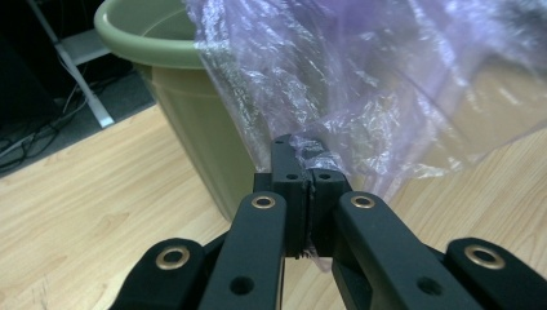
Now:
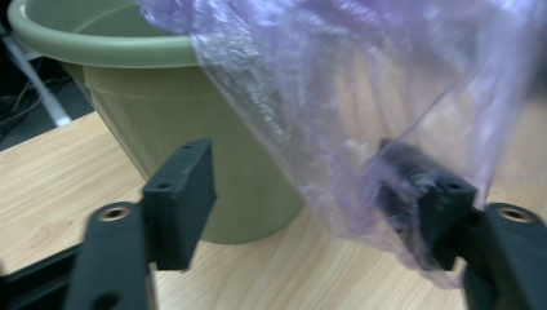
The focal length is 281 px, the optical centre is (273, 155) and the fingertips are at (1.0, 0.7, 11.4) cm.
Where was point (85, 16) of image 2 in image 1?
[150, 21]
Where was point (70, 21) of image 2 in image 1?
[139, 25]
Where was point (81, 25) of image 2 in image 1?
[148, 29]
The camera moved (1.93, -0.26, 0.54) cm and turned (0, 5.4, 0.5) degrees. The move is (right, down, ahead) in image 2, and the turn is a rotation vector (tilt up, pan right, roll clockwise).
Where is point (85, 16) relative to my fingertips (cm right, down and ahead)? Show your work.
Match in image 1: (150, 21)
Lens distortion: small
Without the rotation = (150, 21) rotated by (0, -5.4, -0.5) degrees = (116, 16)
Disparity in x = 116 - 85 = 31 px
Pixels from centre = 116 - 273 = -157 px
Depth = (focal length * move right - pixels from centre * move ahead) / disparity = (281 * 1.93 - (-157) * 0.54) / 31 = (542.33 - (-84.78)) / 31 = 627.11 / 31 = 20.2 cm
Right of the camera ~ -13.7 cm
Down from the camera ~ -10.1 cm
From the fingertips = (right, down, depth) - fingertips = (-13.7, -10.1, 20.2) - (1.0, 0.7, 11.4) = (-14.7, -10.8, 8.8) cm
Between the fingers? no
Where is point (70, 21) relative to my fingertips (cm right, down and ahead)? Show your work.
Match in image 1: (139, 25)
Lens distortion: small
Without the rotation = (139, 25) rotated by (0, -5.4, -0.5) degrees = (104, 20)
Disparity in x = 104 - 70 = 34 px
Pixels from centre = 104 - 273 = -169 px
Depth = (focal length * move right - pixels from centre * move ahead) / disparity = (281 * 1.93 - (-169) * 0.54) / 34 = (542.33 - (-91.26)) / 34 = 633.59 / 34 = 18.6 cm
Right of the camera ~ -13.6 cm
Down from the camera ~ -9.0 cm
From the fingertips = (right, down, depth) - fingertips = (-13.6, -9.0, 18.6) - (1.0, 0.7, 11.4) = (-14.6, -9.7, 7.2) cm
Between the fingers? no
